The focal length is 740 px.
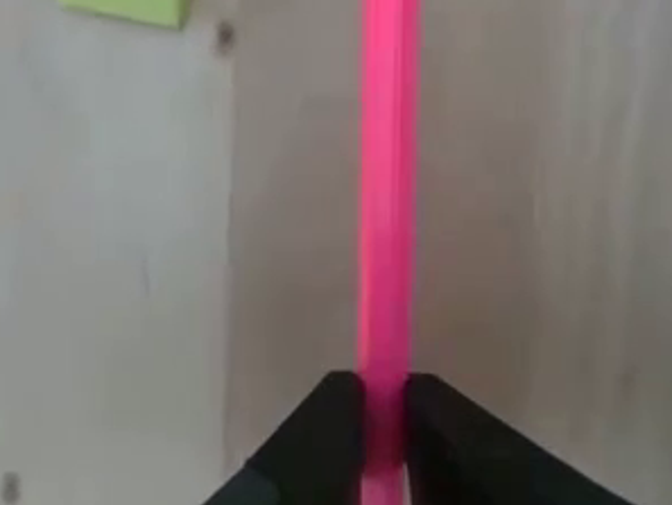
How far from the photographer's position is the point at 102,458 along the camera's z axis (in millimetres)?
120

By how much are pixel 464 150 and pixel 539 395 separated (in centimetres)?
4.0

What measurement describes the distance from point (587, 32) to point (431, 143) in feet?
0.09

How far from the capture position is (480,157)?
0.11m

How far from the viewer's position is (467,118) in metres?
0.11

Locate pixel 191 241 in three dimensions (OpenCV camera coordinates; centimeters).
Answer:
(-2.3, -0.2, 11.5)

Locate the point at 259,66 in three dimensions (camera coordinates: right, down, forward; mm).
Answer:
(-12, -28, 112)

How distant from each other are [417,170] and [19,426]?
7.8 cm

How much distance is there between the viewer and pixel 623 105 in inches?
4.30

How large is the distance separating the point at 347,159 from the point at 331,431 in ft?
0.15

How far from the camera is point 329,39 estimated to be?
4.37 inches

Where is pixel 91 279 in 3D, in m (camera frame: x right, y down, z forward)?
(-0.039, 0.004, 0.117)

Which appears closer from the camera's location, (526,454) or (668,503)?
(526,454)

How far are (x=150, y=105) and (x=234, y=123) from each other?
0.01 m

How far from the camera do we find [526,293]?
0.11 meters

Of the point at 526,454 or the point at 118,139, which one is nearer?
the point at 526,454

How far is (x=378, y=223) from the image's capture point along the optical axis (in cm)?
10.0

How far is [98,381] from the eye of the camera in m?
0.12

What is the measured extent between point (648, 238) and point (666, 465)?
0.117 ft

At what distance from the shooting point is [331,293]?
115 mm
